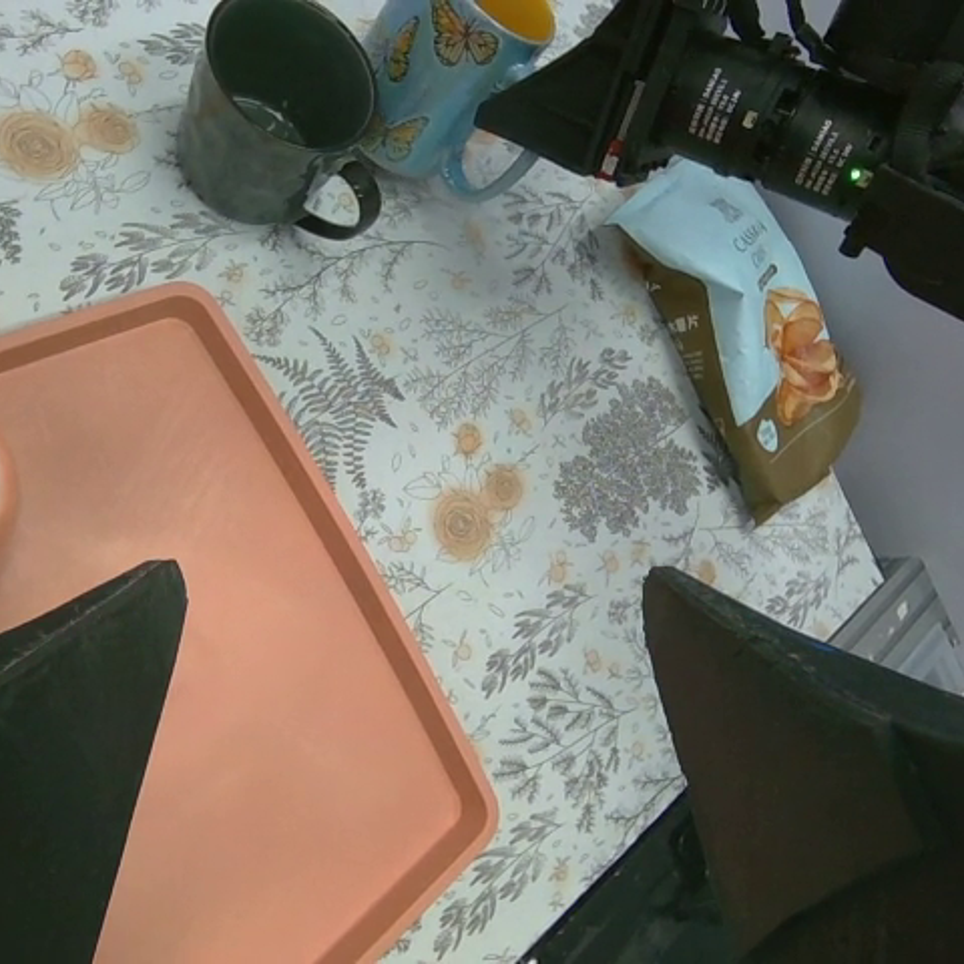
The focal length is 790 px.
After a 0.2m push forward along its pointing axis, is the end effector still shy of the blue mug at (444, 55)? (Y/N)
Y.
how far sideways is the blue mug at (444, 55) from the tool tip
Right 0.013m.
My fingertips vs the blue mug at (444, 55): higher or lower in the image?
Lower.
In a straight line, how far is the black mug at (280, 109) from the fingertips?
About 0.405m.
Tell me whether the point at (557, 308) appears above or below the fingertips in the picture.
Above.
